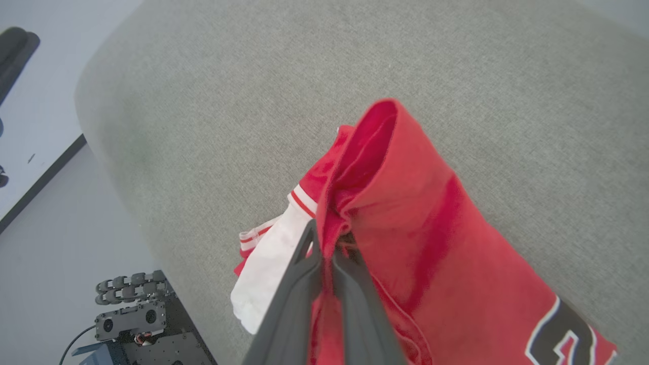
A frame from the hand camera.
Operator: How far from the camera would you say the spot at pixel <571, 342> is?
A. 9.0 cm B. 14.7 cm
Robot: B. 14.7 cm
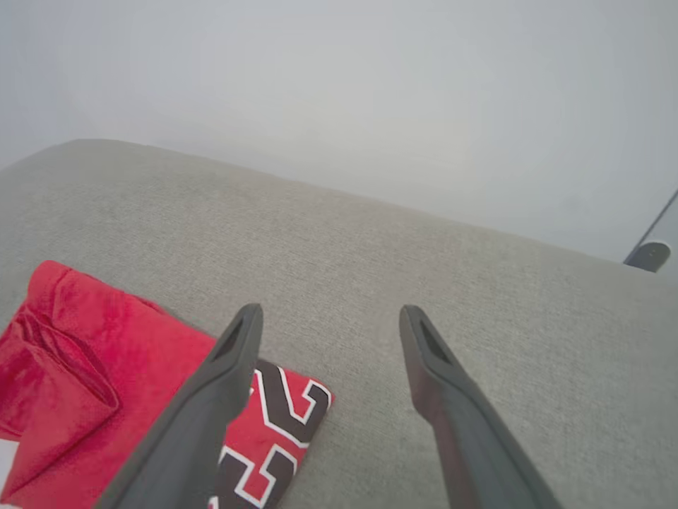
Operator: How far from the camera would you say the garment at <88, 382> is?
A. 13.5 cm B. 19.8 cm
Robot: B. 19.8 cm
